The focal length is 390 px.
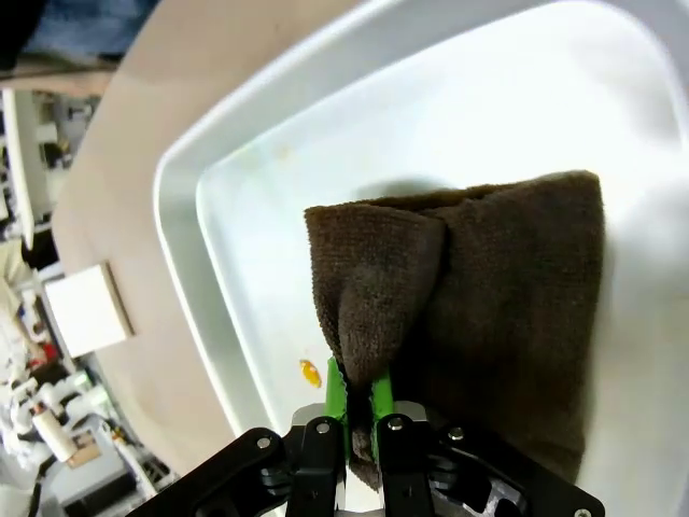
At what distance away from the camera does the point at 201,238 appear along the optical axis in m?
0.25

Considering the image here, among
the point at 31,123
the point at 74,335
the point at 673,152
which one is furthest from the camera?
the point at 31,123

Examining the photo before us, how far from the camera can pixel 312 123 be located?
0.546 ft

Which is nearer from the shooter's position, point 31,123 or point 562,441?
point 562,441

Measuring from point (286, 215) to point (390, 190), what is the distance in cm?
6.4

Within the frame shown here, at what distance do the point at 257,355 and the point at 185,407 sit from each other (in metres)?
0.24

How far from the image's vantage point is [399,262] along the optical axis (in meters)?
0.12

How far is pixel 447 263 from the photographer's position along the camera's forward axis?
12.3 centimetres

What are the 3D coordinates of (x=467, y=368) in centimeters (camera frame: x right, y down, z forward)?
(4.2, 3.5, 12.8)

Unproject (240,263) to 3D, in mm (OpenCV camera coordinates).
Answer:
(-64, -2, 235)

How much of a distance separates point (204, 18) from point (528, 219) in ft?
0.70

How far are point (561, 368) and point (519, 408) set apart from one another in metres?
0.02

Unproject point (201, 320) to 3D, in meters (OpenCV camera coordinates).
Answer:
(-0.096, 0.037, 0.252)

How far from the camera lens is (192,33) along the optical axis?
0.673 feet

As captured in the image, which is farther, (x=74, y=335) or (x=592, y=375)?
(x=74, y=335)

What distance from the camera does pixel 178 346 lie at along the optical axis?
364mm

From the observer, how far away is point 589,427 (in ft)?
0.40

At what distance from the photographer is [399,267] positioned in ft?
0.39

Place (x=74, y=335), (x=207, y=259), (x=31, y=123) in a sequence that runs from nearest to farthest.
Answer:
1. (x=207, y=259)
2. (x=74, y=335)
3. (x=31, y=123)

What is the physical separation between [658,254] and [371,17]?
12.1 cm

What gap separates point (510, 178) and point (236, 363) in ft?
0.71

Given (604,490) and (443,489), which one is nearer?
(443,489)

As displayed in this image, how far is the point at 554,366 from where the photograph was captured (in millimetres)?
113
